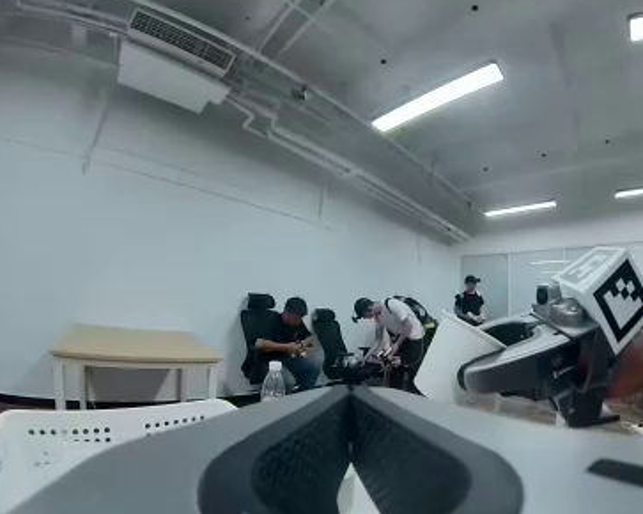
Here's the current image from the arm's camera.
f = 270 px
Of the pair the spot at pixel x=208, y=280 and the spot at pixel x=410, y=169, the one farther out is the spot at pixel x=410, y=169.
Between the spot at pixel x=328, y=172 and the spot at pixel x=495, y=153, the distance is 9.1 ft.
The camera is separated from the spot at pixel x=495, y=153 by 12.2 ft.
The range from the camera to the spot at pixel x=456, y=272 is 19.8 ft.
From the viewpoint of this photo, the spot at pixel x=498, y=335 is 0.9 ft away.
